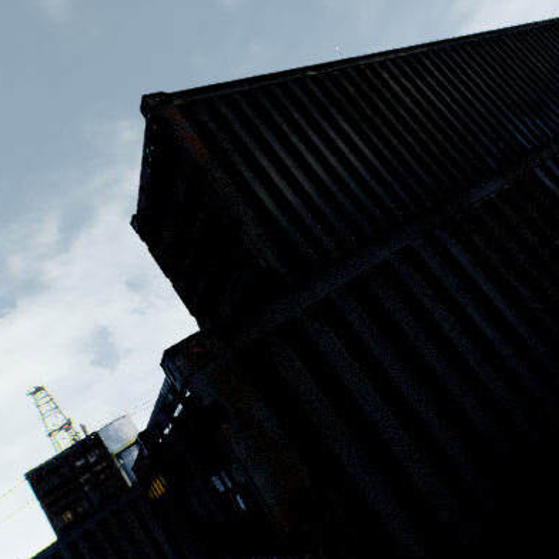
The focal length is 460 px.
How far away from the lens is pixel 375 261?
3205mm

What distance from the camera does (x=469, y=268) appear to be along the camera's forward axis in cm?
349

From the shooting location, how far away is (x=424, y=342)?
3027mm

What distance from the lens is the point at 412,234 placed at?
3.44m

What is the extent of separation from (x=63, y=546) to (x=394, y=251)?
9.70 metres

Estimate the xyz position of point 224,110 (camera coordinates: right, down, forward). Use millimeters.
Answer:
(-627, -2044, 5477)

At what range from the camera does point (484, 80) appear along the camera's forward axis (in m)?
7.91

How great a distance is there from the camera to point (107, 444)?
178 feet

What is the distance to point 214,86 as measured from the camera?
18.3 ft

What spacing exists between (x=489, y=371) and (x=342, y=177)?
322 centimetres

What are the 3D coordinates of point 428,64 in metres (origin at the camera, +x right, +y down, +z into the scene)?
(2.60, -3.72, 7.50)

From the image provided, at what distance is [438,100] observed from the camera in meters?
7.13

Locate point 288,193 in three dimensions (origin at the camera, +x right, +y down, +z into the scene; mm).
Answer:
(135, -1001, 5190)

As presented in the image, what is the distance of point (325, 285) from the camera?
2980 mm
